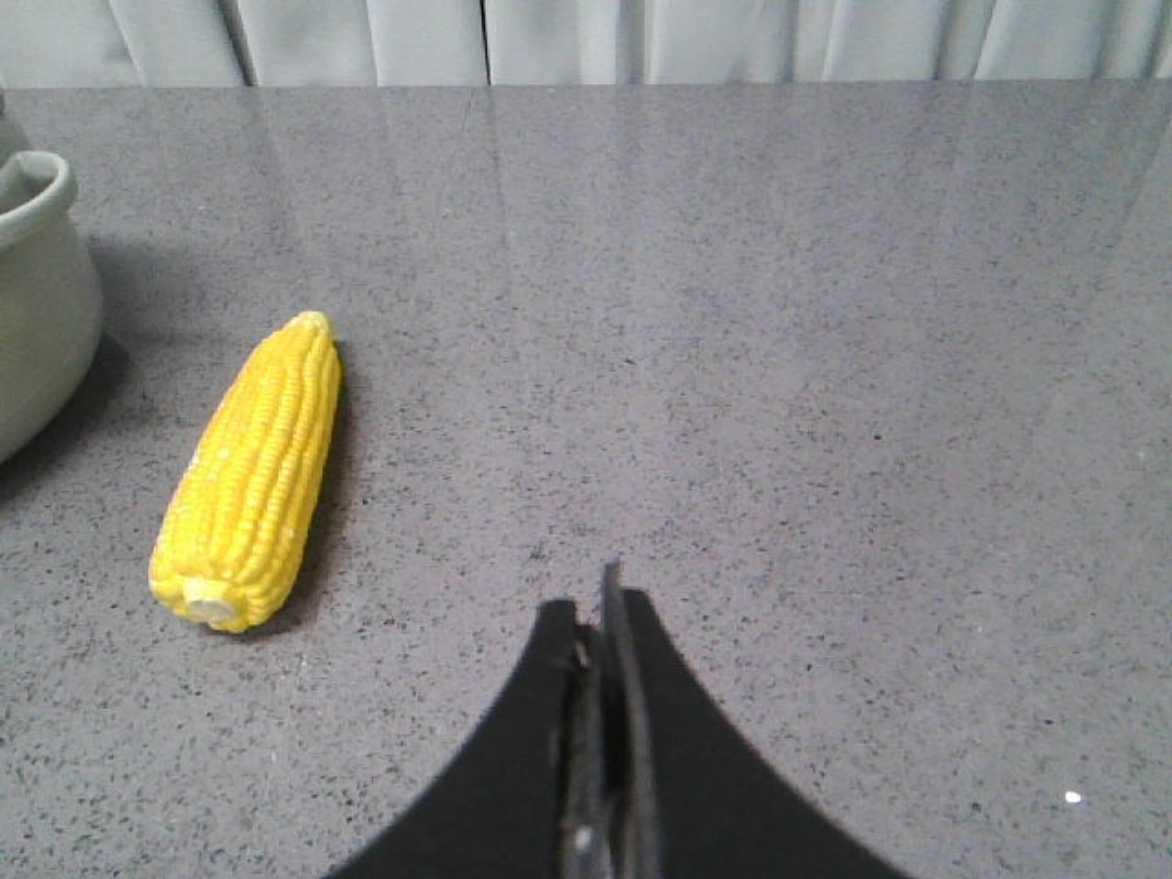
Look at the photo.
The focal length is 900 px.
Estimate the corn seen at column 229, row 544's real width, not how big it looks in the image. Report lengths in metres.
0.05 m
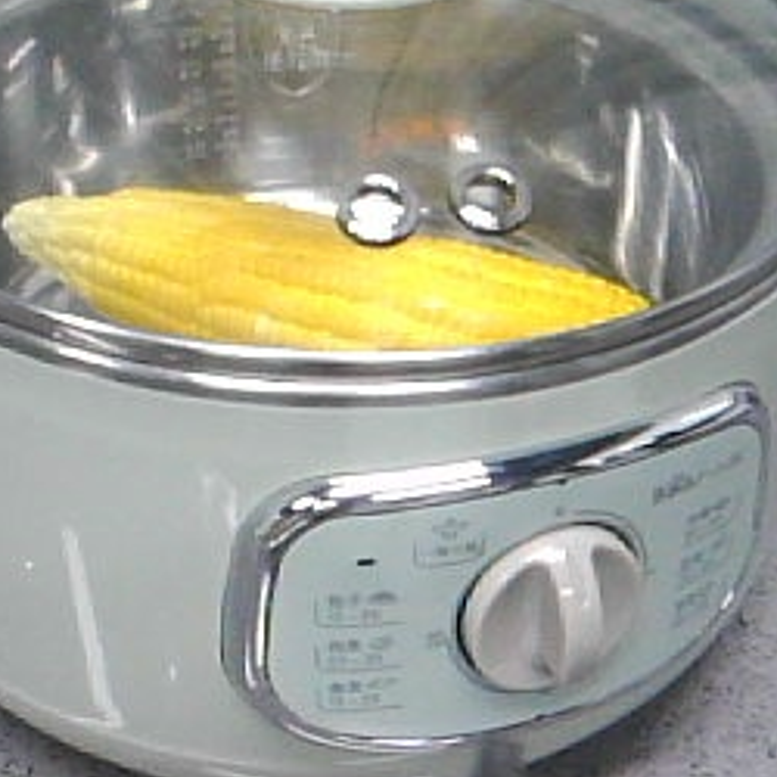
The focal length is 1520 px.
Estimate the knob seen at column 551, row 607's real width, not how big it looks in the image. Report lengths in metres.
0.04 m
